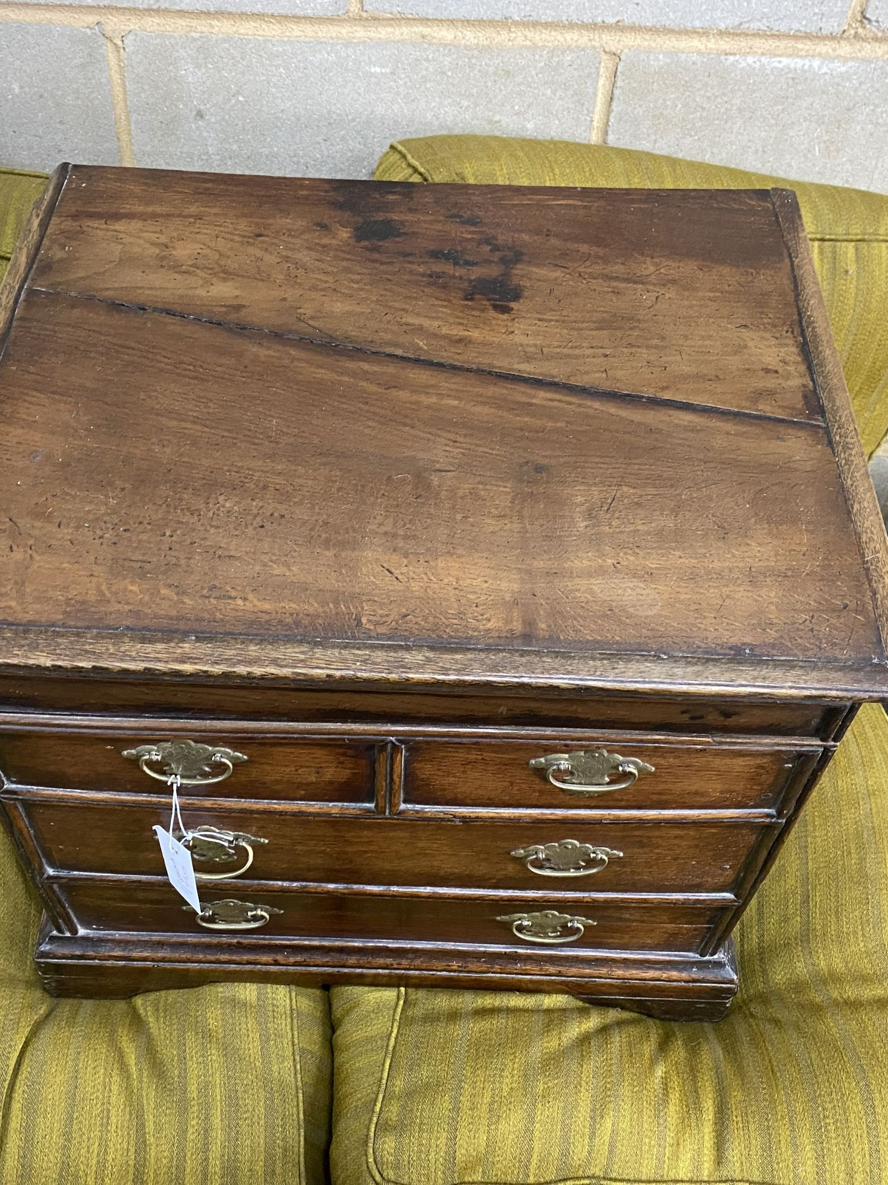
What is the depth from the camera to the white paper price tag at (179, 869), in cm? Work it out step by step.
Edge pixels: (154, 825), (197, 913)
Real span across the line of sight ≈ 7.8 cm
Span in pixels = √((197 − 154)² + (913 − 825)²) = 98 px
Focal length ≈ 1060 px
Distance from the camera = focal length × real span / span in pixels = 1060 × 7.8 / 98 = 84.4 cm
